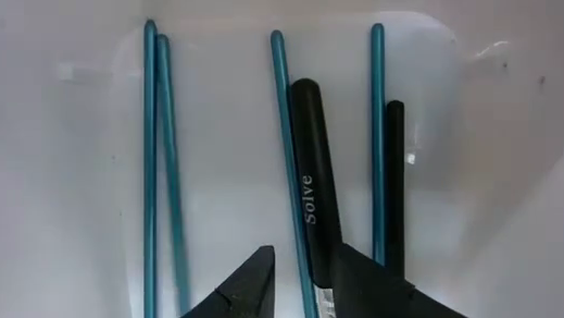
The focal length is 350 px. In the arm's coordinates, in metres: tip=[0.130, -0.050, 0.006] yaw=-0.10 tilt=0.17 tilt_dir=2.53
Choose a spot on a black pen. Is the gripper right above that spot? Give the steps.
Black pen: at (312, 184)
Going straight down, the gripper lands at: (305, 245)
Error right in the image ≈ 0.002 m
Error up in the image ≈ 0.020 m
Image right, in the arm's axes = (cos(yaw), sin(yaw)) = (cos(-0.10), sin(-0.10)) = (0.995, -0.100)
Image up, in the arm's axes = (-sin(yaw), cos(yaw)) = (0.100, 0.995)
Move = error right · image right + error up · image up = 0.002 · (0.995, -0.100) + 0.020 · (0.100, 0.995) = (0.004, 0.020) m
New position = tip + move = (0.130, -0.050) + (0.004, 0.020) = (0.134, -0.030) m
Length of the move = √(0.004² + 0.020²) = 0.02040 m
Lined up (within 0.02 m)? 0.02040 ≥ 0.02, so no
